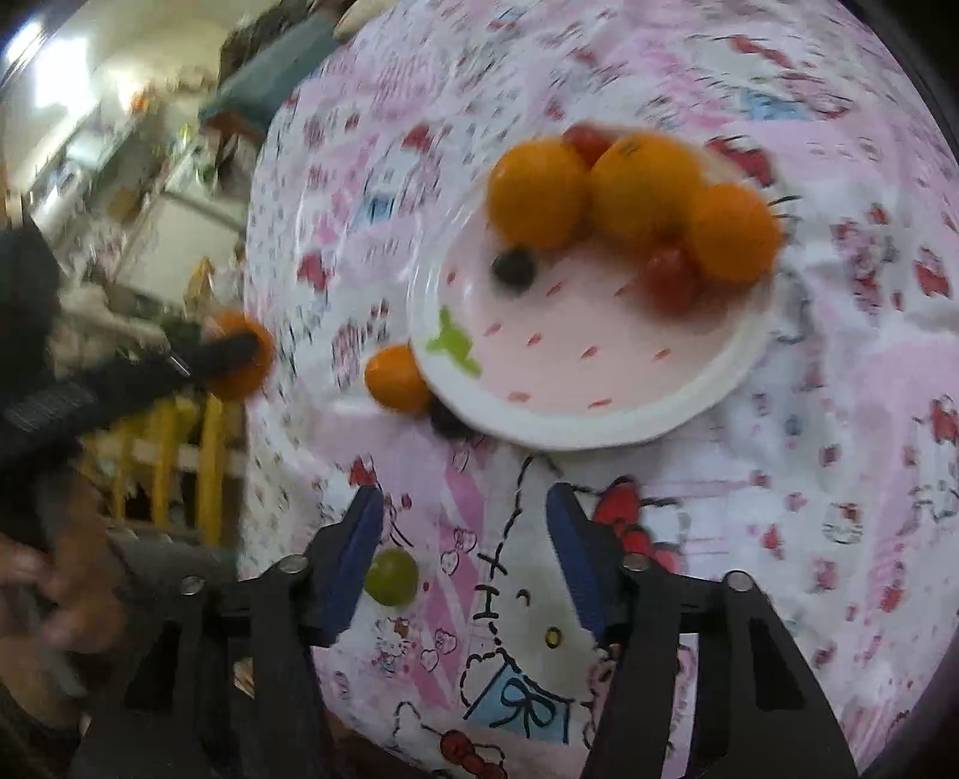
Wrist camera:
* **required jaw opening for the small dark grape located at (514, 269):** 2.3 centimetres
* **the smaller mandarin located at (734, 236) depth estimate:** 9.9 centimetres
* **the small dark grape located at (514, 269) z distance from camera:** 18.9 centimetres
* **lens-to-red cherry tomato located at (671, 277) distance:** 13.4 centimetres
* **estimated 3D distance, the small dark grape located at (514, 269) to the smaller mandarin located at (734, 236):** 11.6 centimetres
